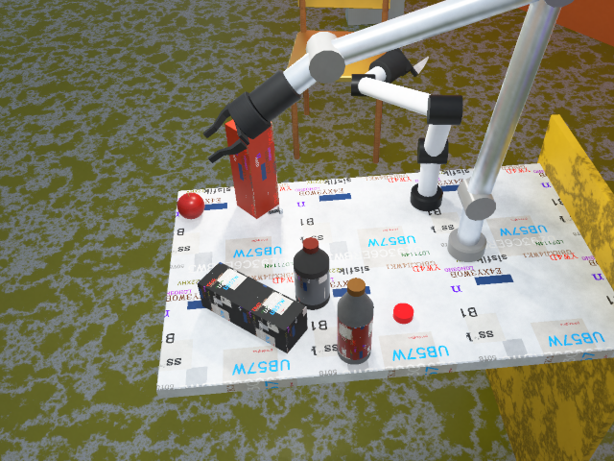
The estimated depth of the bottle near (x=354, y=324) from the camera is 40.1 in.
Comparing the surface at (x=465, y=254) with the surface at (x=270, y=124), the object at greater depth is the surface at (x=465, y=254).
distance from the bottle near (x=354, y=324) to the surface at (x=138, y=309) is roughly 58.2 in
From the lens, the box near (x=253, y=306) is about 44.0 in away.
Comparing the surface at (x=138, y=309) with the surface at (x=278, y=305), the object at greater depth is the surface at (x=138, y=309).
